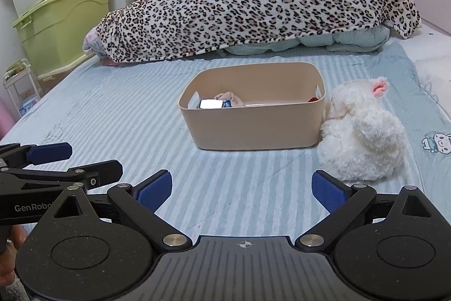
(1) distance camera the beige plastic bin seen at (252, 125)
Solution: It's 43.3 cm away.
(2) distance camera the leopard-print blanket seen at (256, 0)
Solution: It's 76.8 cm away.
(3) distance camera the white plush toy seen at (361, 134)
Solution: It's 33.3 cm away.
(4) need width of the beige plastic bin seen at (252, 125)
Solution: I'd estimate 27.3 cm.
